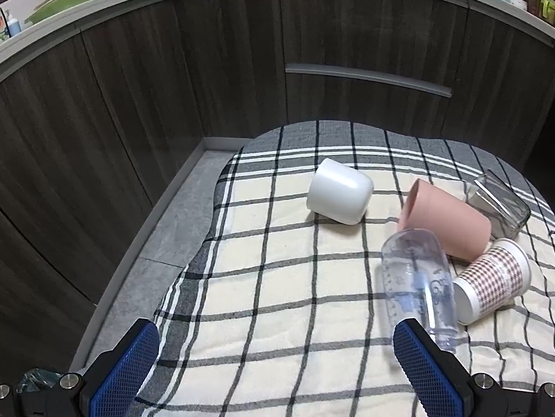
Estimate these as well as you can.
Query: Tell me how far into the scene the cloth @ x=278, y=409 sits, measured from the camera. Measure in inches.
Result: Depth: 8.7 inches.
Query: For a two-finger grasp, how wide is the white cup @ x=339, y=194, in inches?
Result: Around 2.7 inches, I'd say.
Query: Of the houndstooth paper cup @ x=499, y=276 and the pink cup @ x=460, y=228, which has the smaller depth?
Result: Closer: the houndstooth paper cup
